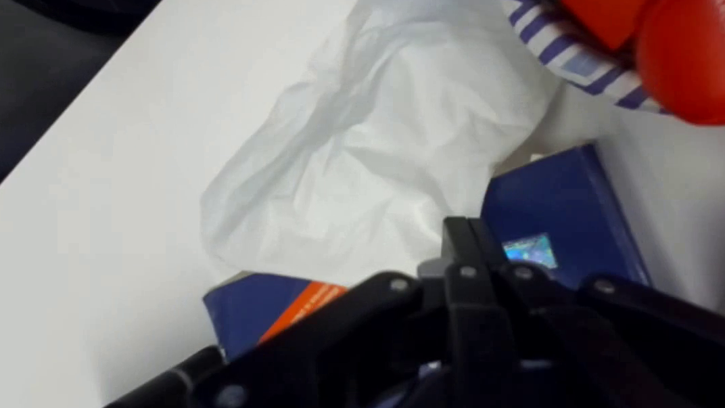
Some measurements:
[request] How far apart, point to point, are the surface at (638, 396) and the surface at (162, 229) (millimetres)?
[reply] Roughly 278 mm
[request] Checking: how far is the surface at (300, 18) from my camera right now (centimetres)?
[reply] Roughly 25.5 cm
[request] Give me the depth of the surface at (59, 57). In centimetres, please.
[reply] Roughly 52.8 cm
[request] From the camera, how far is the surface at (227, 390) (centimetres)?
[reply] Roughly 8.7 cm
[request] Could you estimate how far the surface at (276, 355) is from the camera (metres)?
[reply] Roughly 0.096 m
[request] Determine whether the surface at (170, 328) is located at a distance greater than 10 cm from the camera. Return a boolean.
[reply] True
